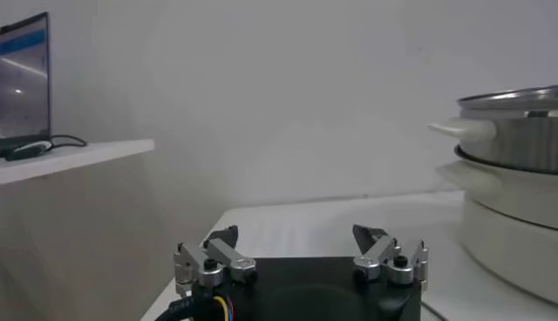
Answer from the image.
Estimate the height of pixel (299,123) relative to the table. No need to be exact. 197 mm
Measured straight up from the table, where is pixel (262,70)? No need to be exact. 326 mm
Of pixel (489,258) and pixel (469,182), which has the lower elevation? pixel (489,258)
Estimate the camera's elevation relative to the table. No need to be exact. 238 mm
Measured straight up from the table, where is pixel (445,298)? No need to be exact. 0 mm
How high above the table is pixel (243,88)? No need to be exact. 294 mm
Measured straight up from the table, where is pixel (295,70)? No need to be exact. 314 mm
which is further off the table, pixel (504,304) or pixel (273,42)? pixel (273,42)
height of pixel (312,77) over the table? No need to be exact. 295 mm
